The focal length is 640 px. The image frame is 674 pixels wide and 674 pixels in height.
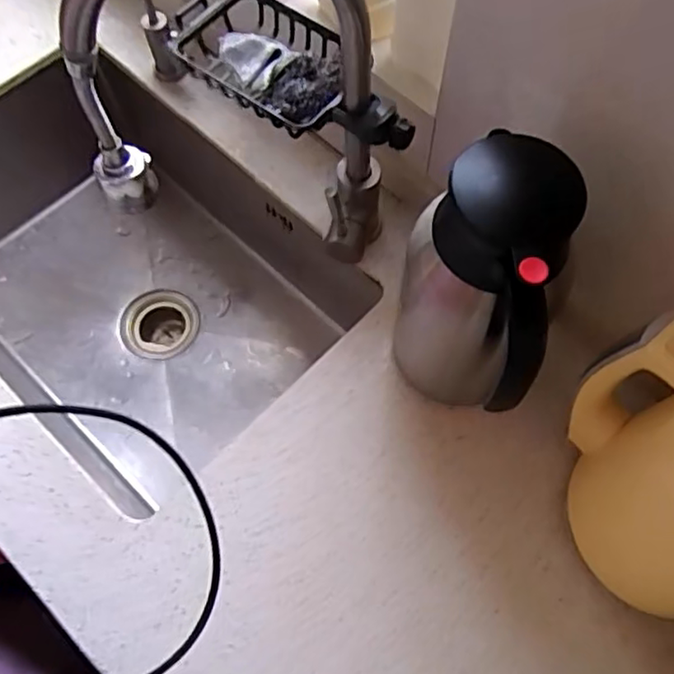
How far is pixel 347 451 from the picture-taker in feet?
2.079

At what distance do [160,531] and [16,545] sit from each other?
0.129m

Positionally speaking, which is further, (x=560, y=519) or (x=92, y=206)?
(x=92, y=206)

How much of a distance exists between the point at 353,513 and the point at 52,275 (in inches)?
24.54

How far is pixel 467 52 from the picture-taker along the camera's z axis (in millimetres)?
606

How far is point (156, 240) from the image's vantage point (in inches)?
39.69

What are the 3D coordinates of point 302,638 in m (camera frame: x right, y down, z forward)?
(-0.029, 0.266, 0.569)

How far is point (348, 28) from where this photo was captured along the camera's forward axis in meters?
0.488

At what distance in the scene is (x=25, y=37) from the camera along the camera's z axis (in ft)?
2.832

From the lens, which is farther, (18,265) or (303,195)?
(18,265)

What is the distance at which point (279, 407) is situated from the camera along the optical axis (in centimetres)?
64.9

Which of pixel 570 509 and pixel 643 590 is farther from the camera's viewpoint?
pixel 570 509

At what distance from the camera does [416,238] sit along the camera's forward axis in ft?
1.708

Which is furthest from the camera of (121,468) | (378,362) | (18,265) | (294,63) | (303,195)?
(18,265)

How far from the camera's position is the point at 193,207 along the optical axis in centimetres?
101.7

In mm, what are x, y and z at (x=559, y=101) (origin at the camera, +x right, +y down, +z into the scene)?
(212, -224, 597)

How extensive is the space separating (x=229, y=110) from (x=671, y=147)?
0.529 meters

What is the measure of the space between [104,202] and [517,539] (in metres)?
0.783

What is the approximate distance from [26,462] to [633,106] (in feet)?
2.160

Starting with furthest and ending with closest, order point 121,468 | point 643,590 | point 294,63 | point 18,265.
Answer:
point 18,265, point 121,468, point 294,63, point 643,590

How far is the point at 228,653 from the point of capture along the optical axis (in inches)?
22.29

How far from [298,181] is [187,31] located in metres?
0.200

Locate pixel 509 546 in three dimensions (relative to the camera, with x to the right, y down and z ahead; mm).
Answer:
(164, 198, 597)
